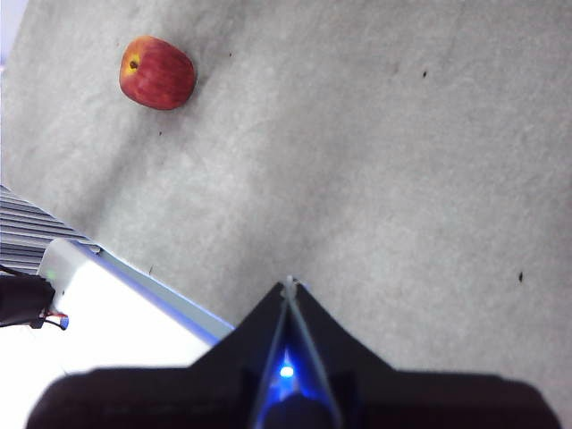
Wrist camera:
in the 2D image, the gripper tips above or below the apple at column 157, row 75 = below
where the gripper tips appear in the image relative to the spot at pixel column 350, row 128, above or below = below
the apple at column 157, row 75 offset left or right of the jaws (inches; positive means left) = 5
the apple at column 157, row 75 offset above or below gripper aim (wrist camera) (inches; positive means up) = 2
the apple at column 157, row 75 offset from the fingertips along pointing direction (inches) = 12
